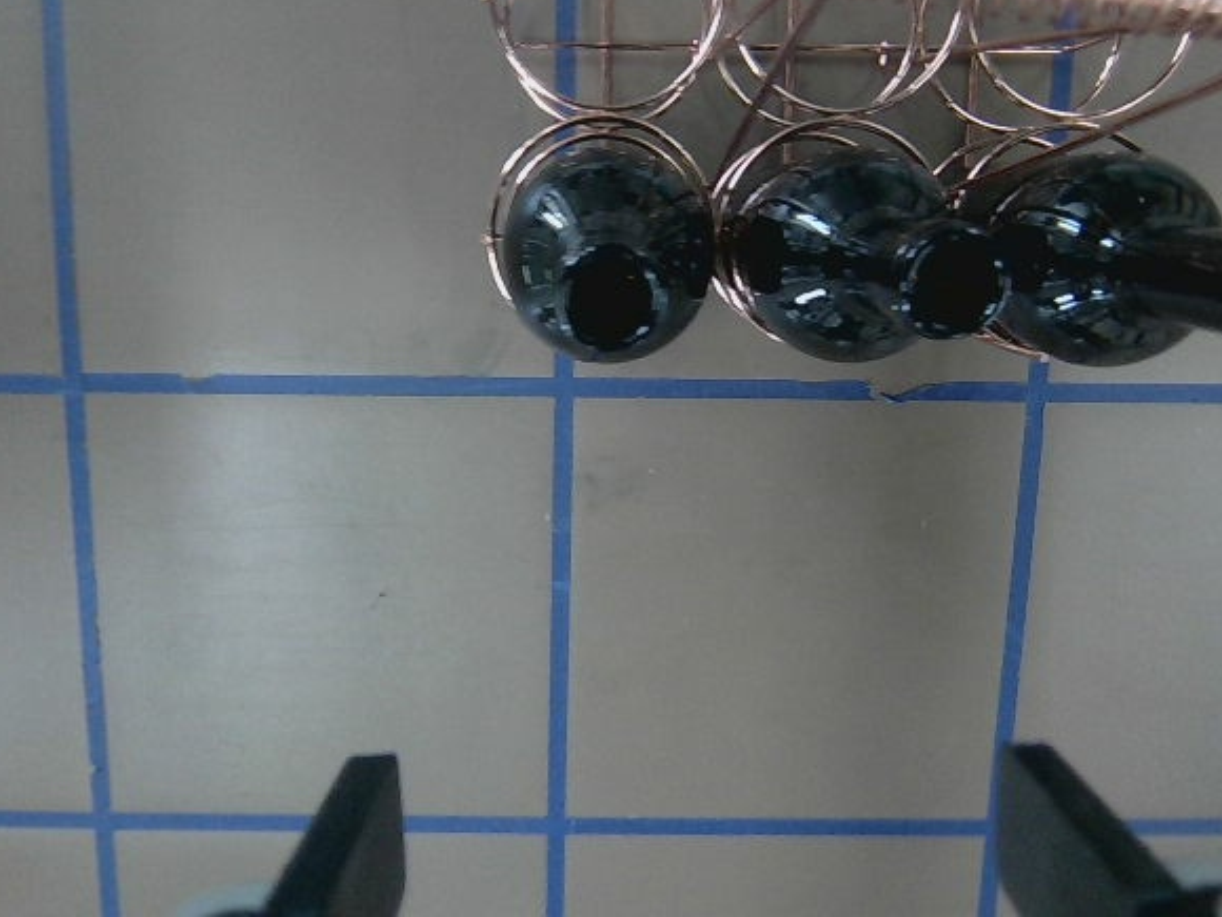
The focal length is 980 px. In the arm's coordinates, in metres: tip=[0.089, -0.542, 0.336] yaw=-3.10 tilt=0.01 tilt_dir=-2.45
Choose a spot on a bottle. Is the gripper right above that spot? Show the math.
Bottle: pixel (848, 258)
Going straight down, the gripper lands at: (639, 455)
Offset right in the picture ≈ 0.060 m
Offset up in the picture ≈ 0.089 m
Picture right, in the arm's axes = (cos(yaw), sin(yaw)) = (cos(-3.10), sin(-3.10)) = (-0.999, -0.042)
Picture up, in the arm's axes = (-sin(yaw), cos(yaw)) = (0.042, -0.999)
Move = offset right × picture right + offset up × picture up = 0.060 × (-0.999, -0.042) + 0.089 × (0.042, -0.999) = (-0.056, -0.091) m
Target = tip + move = (0.089, -0.542) + (-0.056, -0.091) = (0.033, -0.633) m
Distance to move = √((-0.056)² + (-0.091)²) = 0.107 m
Lined up (within 0.02 m)? 0.107 ≥ 0.02, so no
